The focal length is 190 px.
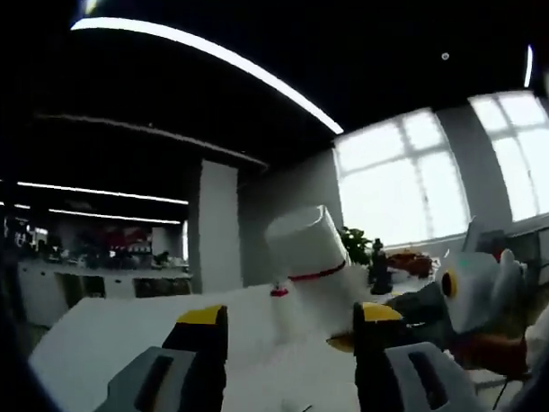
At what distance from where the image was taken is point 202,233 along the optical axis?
9.287 ft

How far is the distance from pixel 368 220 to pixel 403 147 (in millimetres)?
1079

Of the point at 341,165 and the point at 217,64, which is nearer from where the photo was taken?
the point at 217,64

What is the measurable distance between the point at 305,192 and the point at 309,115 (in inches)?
45.82

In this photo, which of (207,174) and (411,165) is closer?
(411,165)

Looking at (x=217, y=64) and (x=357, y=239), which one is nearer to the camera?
(x=357, y=239)

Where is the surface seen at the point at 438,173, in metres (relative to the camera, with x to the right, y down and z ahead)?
(1.893, -0.430, 1.586)

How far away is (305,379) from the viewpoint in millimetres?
211

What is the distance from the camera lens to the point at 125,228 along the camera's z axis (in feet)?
11.397

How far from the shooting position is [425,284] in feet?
1.899

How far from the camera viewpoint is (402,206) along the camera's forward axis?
1906 mm

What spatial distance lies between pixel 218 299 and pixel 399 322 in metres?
0.925

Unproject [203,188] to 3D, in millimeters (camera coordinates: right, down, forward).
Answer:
(-1168, -298, 2973)

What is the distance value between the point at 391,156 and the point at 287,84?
1.524m

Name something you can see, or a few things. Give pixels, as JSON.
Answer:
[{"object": "white bottle", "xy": [308, 263]}]

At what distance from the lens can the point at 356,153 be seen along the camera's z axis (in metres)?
2.392

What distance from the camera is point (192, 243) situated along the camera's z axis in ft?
9.639

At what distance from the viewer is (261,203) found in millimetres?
3531
